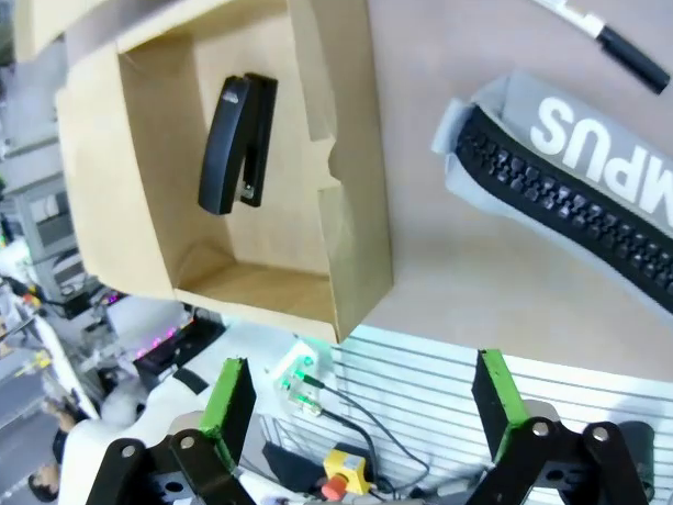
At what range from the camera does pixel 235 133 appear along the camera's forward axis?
29.7 centimetres

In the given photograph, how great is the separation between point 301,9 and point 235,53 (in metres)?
0.147

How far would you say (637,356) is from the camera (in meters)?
0.234

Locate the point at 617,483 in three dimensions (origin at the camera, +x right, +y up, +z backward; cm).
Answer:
(7.1, -5.8, -7.0)

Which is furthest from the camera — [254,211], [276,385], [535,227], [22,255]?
[22,255]

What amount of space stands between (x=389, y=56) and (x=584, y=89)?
0.429 feet

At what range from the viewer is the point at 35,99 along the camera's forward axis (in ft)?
7.688

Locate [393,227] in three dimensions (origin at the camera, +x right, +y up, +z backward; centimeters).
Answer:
(4.4, 1.9, -30.5)

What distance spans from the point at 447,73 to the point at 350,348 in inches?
17.14

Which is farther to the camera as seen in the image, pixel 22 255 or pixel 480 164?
pixel 22 255

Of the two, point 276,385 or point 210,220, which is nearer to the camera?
point 210,220

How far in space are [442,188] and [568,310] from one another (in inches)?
5.02

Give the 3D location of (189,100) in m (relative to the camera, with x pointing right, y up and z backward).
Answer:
(-0.138, 0.143, -0.340)

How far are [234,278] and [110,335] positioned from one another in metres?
1.966

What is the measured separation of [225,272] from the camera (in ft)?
1.272

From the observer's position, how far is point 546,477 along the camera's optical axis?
3.60 inches

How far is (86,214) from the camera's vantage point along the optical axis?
39.8 cm

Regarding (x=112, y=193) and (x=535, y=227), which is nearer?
(x=535, y=227)

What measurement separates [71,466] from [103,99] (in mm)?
467

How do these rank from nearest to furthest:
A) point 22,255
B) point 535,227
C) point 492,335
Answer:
point 535,227
point 492,335
point 22,255

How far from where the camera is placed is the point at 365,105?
25.0 centimetres

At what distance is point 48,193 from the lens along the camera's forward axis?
1619 millimetres

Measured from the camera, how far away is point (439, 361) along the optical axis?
50.9cm
